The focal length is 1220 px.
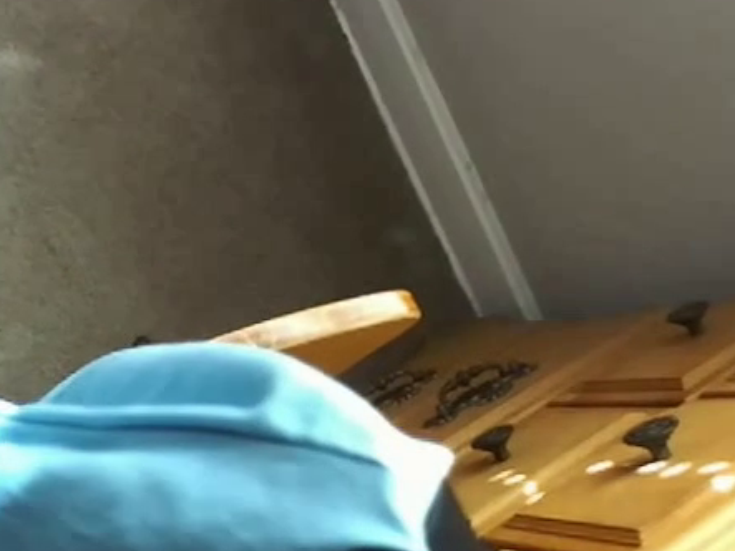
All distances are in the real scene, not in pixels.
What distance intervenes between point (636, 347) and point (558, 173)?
0.28 metres

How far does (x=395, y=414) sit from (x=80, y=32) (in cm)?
50.2

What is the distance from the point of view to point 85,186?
1.20 metres

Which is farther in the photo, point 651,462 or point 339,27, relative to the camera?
point 339,27

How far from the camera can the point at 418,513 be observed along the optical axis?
15.1 cm

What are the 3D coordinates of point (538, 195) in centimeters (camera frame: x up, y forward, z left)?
(7.5, 123.0, -16.0)

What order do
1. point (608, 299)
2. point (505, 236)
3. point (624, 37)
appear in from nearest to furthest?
point (624, 37) → point (608, 299) → point (505, 236)

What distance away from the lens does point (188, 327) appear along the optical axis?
1235 mm

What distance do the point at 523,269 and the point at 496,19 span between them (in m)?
0.27

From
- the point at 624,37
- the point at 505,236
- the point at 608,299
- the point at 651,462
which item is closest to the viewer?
the point at 651,462

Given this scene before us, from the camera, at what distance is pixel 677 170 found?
1.06 metres

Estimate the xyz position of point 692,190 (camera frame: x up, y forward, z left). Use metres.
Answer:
(0.066, 1.058, -0.259)

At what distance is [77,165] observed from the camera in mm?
1201

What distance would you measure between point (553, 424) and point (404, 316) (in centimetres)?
43.0

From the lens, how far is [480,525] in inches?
28.53

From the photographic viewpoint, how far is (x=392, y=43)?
4.255 feet

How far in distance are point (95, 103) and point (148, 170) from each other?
0.277ft

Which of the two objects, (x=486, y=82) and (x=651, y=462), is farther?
(x=486, y=82)

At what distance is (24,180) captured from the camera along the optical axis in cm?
117.5

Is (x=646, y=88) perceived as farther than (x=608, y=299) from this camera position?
No

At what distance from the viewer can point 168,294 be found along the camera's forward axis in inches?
48.41

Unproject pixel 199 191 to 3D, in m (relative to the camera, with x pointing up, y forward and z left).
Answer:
(0.086, 1.256, 0.173)

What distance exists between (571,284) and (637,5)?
1.016 ft
